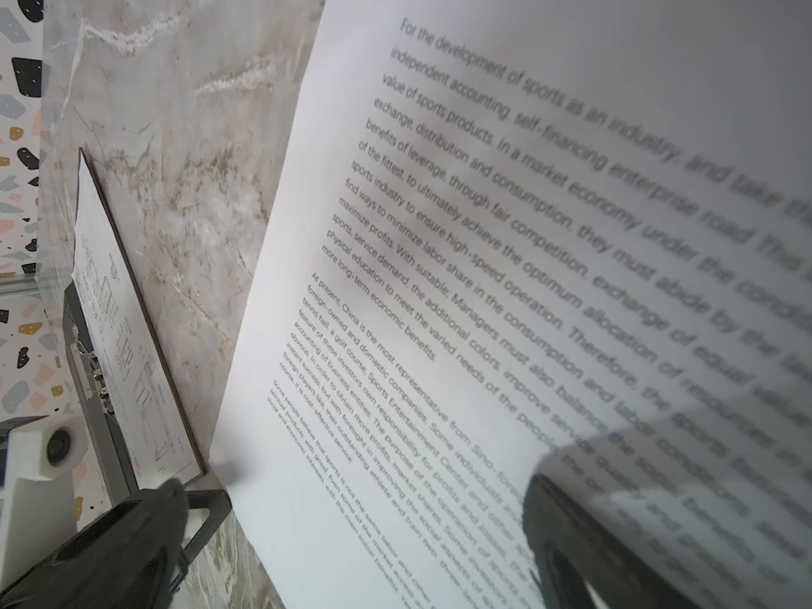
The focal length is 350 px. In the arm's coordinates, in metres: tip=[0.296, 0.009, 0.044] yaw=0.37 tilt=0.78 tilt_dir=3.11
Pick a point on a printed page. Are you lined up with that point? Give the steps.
Printed page: pixel (554, 289)
Where the gripper would land if lowered vertically: (419, 438)
Offset right in the picture ~ 0.038 m
Offset up in the picture ~ 0.053 m
Picture right, in the arm's axes = (cos(yaw), sin(yaw)) = (cos(0.37), sin(0.37)) = (0.932, 0.362)
Picture up, in the arm's axes = (-sin(yaw), cos(yaw)) = (-0.362, 0.932)
Move = offset right * picture right + offset up * picture up = 0.038 * (0.932, 0.362) + 0.053 * (-0.362, 0.932) = (0.016, 0.063) m
New position = tip + move = (0.296, 0.009) + (0.016, 0.063) = (0.312, 0.072) m
Distance to move = sqrt(0.016**2 + 0.063**2) = 0.065 m
Lined up (within 0.02 m)? 0.065 >= 0.02, so no
